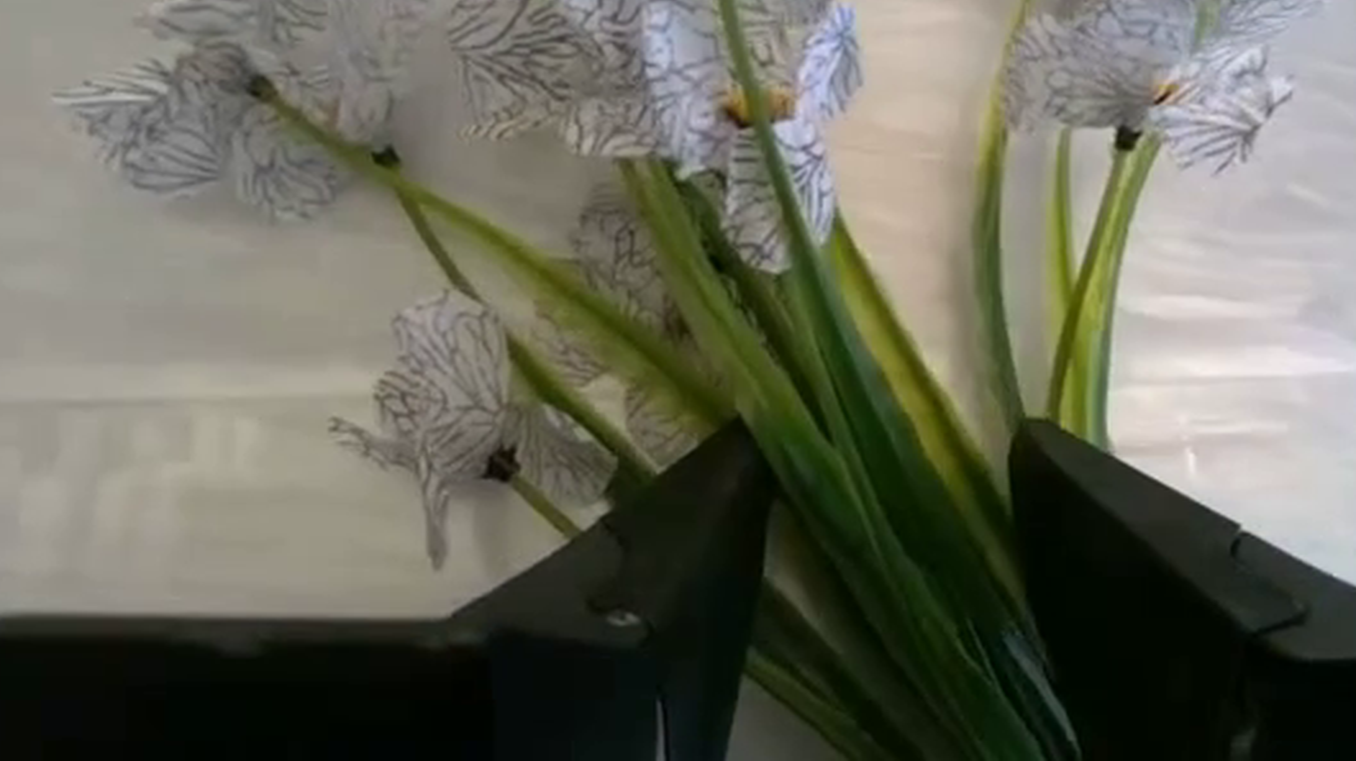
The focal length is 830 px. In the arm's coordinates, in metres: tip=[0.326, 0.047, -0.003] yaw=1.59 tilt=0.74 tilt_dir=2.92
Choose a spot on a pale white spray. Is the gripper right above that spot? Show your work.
Pale white spray: at (652, 47)
Spot straight below the gripper: (863, 454)
Gap right in the image ≈ -0.031 m
Gap up in the image ≈ 0.045 m
Image right, in the arm's axes = (cos(yaw), sin(yaw)) = (cos(1.59), sin(1.59)) = (-0.019, 1.000)
Image up, in the arm's axes = (-sin(yaw), cos(yaw)) = (-1.000, -0.019)
Move = gap right × image right + gap up × image up = -0.031 × (-0.019, 1.000) + 0.045 × (-1.000, -0.019) = (-0.044, -0.032) m
New position = tip + move = (0.326, 0.047) + (-0.044, -0.032) = (0.282, 0.015) m
Length of the move = √((-0.044)² + (-0.032)²) = 0.054 m
Lined up (within 0.02 m)? 0.054 ≥ 0.02, so no
